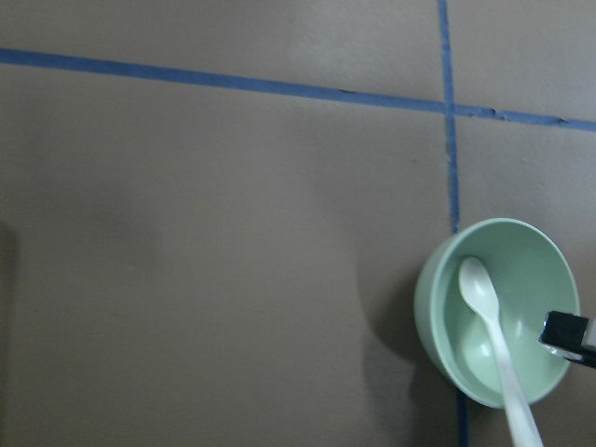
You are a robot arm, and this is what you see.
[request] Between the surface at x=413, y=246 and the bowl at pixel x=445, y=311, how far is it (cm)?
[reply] 5.8cm
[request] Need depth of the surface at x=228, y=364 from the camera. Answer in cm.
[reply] 30.2cm.
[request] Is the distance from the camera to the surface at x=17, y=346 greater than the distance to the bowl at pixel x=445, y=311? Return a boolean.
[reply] False
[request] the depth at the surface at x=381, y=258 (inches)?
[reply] It's 13.6in away.
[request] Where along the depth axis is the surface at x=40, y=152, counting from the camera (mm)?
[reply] Somewhere near 281mm.
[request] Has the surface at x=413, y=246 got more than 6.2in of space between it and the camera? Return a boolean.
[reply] True
